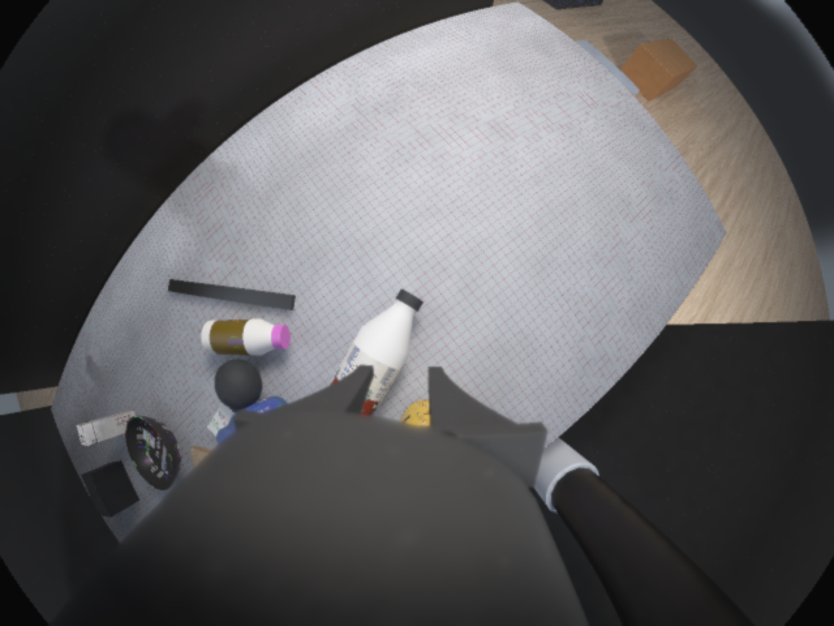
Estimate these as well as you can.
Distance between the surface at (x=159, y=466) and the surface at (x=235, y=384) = 32.8 cm
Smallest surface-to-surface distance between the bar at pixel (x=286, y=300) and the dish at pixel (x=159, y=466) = 21.5 cm
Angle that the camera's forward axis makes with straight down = 2°
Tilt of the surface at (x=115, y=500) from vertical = 0°
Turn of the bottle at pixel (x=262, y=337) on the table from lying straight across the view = 2°
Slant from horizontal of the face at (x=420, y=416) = 90°
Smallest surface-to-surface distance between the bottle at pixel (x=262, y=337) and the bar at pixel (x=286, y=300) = 1.9 cm
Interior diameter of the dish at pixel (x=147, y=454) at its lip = 13.2 cm
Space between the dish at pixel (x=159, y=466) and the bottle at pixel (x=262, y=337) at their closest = 18.5 cm
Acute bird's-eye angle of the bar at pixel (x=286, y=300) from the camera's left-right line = 8°
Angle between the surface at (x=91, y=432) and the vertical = 1°
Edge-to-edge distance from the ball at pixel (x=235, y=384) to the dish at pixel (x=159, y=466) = 16.7 cm
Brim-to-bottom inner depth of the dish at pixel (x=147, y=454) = 3.7 cm
